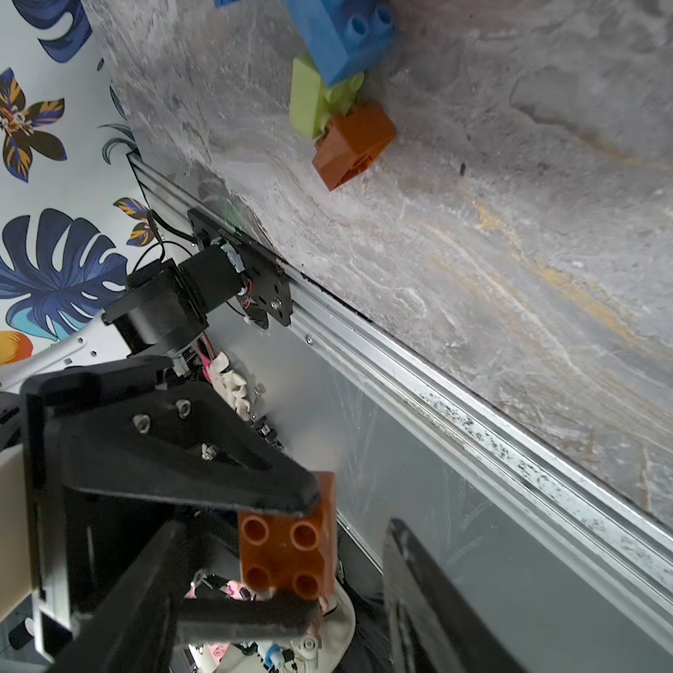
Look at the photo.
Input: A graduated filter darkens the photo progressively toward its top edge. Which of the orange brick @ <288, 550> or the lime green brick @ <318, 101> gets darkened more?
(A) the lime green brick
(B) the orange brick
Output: A
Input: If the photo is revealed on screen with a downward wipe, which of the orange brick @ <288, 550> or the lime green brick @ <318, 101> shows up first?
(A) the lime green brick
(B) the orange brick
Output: A
